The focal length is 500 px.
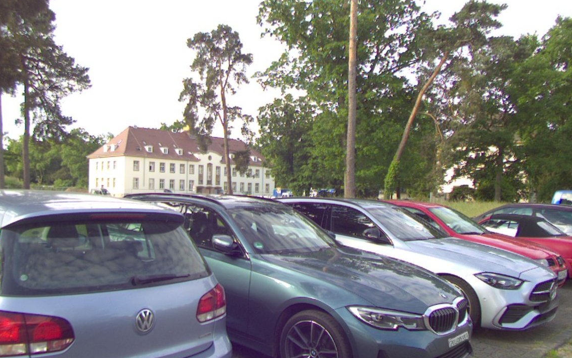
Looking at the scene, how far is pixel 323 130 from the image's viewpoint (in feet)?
176

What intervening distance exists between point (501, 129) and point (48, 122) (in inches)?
1804

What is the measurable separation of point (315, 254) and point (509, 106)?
6081 centimetres

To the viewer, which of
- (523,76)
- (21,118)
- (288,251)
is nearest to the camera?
(288,251)

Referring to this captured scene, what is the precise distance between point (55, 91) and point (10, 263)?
4813 centimetres

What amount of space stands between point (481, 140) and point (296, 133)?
1170 inches

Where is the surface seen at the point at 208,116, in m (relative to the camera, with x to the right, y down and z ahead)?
(-9.57, -7.40, 60.75)

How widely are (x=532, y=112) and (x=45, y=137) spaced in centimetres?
5403

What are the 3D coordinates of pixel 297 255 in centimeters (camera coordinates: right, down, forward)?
(9, 65, 445)

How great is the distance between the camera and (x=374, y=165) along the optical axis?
5235 centimetres

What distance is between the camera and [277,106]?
79.2m

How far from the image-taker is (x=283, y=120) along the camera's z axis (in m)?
80.9

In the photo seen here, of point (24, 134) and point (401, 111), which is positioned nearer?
point (24, 134)

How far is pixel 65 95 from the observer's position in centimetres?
4697

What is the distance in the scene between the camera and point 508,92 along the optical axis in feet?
190

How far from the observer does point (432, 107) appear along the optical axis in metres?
51.3

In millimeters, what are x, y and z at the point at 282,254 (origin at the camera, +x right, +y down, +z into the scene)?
(-38, 630, 4337)

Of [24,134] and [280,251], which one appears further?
[24,134]

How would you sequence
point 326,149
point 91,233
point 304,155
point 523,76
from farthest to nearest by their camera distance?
point 304,155, point 523,76, point 326,149, point 91,233

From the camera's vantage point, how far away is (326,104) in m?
52.2

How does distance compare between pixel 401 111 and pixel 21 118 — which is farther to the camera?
pixel 401 111

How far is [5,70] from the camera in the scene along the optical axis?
23.5 feet

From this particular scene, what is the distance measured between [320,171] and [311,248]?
73200 mm
